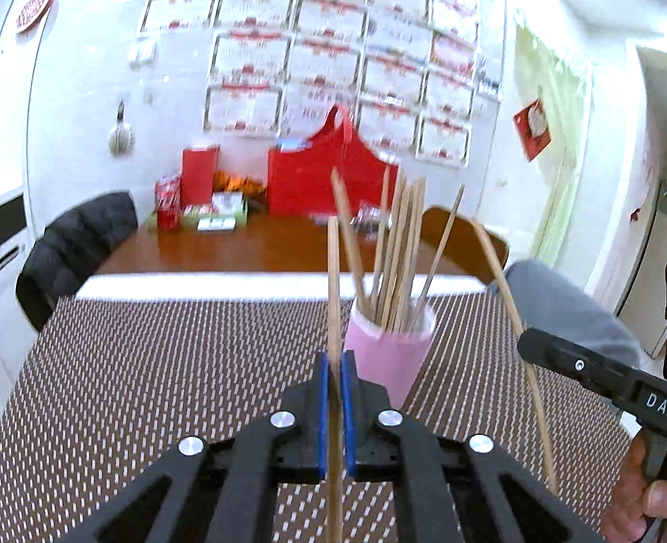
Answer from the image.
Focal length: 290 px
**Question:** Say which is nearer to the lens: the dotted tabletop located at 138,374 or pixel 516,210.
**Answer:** The closer one is the dotted tabletop located at 138,374.

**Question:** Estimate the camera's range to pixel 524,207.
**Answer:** Its depth is about 154.2 cm.

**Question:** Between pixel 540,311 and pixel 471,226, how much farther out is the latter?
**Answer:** Pixel 471,226 sits 34.3 cm further back.

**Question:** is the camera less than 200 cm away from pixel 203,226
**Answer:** Yes

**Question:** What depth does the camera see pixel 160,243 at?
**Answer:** Its depth is about 59.6 cm.

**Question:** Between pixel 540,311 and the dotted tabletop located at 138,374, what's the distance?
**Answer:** Roughly 75.0 cm in a straight line.

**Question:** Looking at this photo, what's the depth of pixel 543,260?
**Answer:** Maybe 176.0 cm.

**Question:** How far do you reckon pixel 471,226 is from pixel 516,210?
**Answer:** Around 95.0 cm, point to point.

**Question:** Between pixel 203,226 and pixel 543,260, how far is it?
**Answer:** Approximately 214.9 cm.

